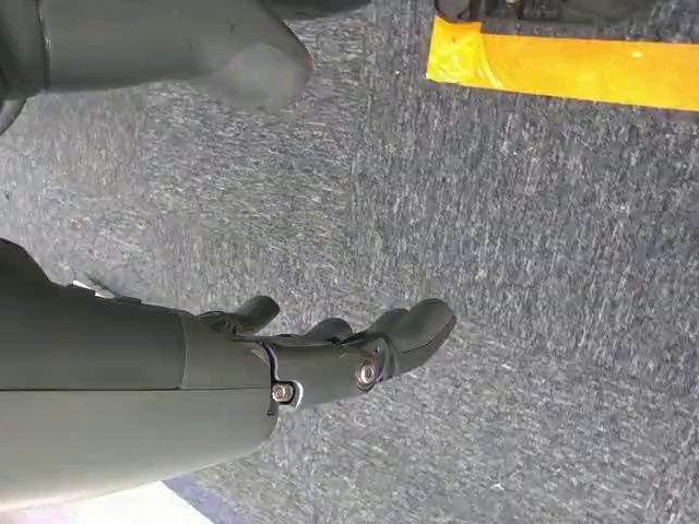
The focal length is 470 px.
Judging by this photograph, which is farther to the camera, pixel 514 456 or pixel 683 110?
pixel 514 456

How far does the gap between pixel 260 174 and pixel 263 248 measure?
13.4 cm

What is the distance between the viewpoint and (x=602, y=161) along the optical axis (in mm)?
542

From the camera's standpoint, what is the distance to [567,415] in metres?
0.646

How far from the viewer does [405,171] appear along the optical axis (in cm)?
66.9

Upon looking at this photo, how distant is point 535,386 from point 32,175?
1302 millimetres

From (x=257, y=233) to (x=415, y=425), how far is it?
0.430m

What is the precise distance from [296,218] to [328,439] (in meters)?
0.433

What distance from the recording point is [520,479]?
712 mm

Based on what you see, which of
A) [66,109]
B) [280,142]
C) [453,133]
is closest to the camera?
[453,133]

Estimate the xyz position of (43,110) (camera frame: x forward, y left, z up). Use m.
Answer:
(1.103, 0.746, 0.369)

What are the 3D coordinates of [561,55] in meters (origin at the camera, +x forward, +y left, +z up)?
(0.534, -0.234, 0.229)

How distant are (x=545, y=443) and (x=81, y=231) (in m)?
1.133

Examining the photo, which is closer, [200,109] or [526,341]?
[526,341]

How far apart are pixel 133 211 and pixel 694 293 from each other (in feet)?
3.292

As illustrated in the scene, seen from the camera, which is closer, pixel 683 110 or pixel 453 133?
pixel 683 110

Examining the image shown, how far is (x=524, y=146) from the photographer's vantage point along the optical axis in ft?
1.900

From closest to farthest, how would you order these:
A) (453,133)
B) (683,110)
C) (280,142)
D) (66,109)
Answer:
(683,110), (453,133), (280,142), (66,109)

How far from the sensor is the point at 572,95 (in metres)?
0.540

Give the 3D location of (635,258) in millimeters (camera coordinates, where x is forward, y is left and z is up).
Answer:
(552, -323, 4)

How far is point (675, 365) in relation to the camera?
1.843 ft

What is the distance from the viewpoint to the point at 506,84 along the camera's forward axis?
0.571 metres

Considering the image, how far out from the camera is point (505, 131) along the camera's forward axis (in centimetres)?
58.6
